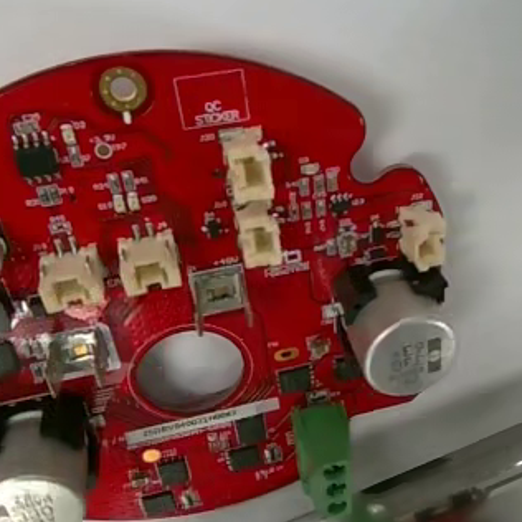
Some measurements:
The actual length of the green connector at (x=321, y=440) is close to 0.020 m.
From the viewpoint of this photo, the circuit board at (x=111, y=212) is 0.093 m away.
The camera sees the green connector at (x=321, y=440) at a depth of 0.118 m.
